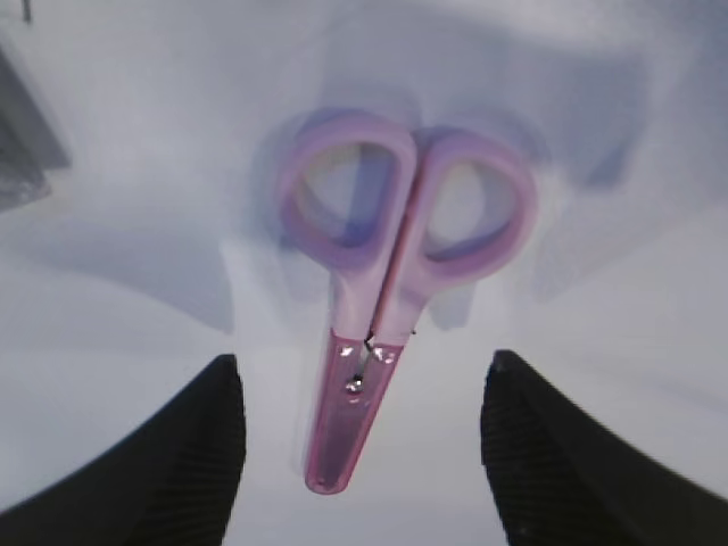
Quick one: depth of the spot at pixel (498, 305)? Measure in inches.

It's about 5.4 inches away.

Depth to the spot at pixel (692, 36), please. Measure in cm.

Its depth is about 9.8 centimetres.

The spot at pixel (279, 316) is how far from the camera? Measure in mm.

It's about 138 millimetres away.

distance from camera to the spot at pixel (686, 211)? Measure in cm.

12.0 centimetres or so.

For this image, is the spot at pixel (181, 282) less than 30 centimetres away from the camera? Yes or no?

Yes

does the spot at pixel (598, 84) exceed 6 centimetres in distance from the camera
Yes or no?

Yes

